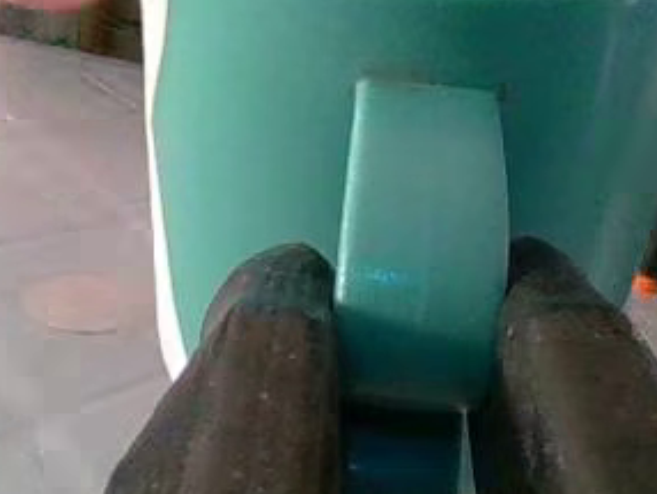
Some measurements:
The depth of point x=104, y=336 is 34.7 cm.
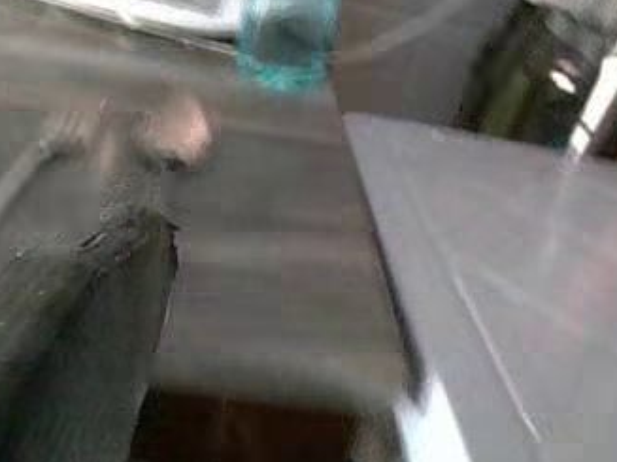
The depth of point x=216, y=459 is 33.5 cm.
